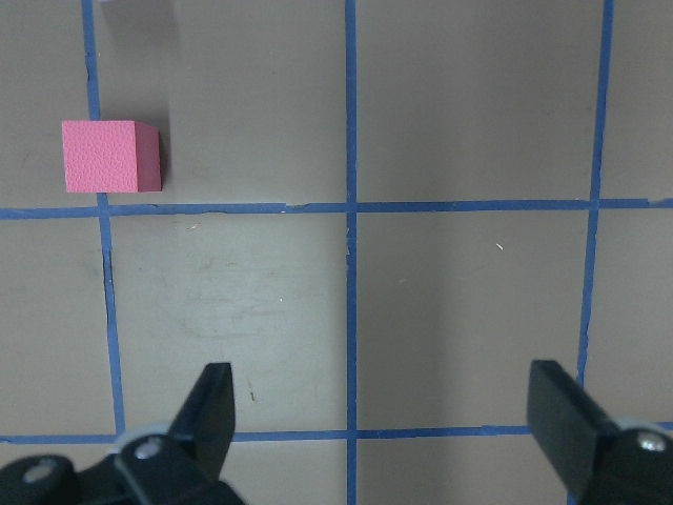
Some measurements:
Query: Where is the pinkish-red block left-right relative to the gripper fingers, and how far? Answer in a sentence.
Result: That's 21.4 cm to the left.
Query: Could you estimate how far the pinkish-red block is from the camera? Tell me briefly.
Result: Close to 40.9 cm.
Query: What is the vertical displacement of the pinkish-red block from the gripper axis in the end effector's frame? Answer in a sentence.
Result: Offset is 6.3 cm up.
